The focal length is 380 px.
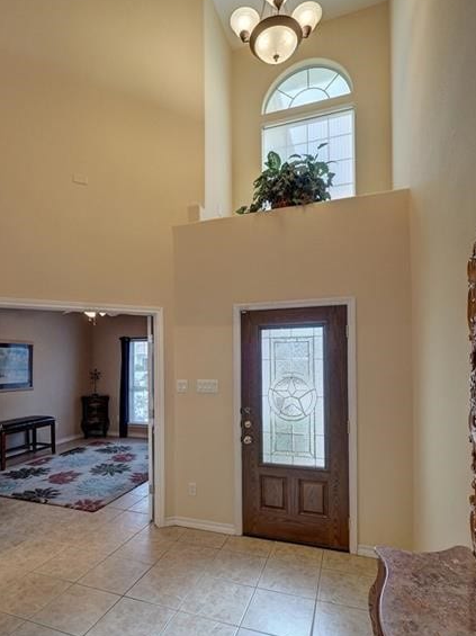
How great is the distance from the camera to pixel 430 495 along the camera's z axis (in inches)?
96.3

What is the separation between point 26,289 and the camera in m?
3.20

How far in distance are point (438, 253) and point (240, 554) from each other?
2.72m

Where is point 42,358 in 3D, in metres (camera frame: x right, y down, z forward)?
(-3.84, 0.81, 7.09)

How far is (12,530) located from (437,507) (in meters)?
3.73

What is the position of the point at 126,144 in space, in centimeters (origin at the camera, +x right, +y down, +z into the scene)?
(-111, -167, 387)

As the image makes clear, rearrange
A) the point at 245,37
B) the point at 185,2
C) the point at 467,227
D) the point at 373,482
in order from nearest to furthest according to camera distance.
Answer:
the point at 467,227 → the point at 373,482 → the point at 245,37 → the point at 185,2

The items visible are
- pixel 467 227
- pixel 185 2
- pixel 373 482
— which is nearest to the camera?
pixel 467 227

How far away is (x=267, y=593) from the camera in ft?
8.14

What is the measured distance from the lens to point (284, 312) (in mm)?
3480

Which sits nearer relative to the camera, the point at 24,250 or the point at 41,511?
the point at 24,250

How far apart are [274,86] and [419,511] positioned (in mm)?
5387

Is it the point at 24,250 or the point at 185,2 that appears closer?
the point at 24,250

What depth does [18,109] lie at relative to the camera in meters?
3.40

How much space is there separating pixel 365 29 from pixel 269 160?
273cm

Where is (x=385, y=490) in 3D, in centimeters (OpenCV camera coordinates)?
(121, 143, 305)

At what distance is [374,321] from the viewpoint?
3.24 metres

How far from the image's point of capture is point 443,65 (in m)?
2.29

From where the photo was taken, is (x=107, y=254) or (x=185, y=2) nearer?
(x=107, y=254)

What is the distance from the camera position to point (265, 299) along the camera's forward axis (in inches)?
138

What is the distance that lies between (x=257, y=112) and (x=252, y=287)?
318 cm

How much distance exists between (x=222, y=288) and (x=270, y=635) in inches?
106

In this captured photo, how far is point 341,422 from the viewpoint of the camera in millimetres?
3208
